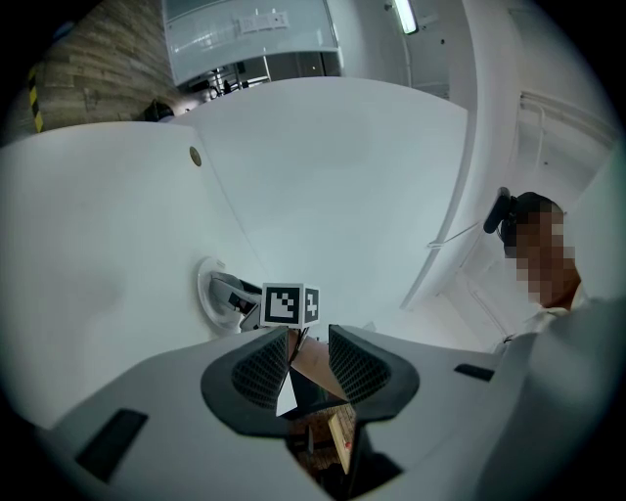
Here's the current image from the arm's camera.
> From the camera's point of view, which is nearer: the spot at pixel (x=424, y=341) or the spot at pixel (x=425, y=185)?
the spot at pixel (x=425, y=185)
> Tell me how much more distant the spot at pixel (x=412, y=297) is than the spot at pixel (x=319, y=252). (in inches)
34.3 inches
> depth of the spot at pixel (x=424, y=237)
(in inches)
40.5 inches
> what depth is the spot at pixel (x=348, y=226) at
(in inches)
29.5 inches
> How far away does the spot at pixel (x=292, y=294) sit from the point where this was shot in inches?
8.0 inches
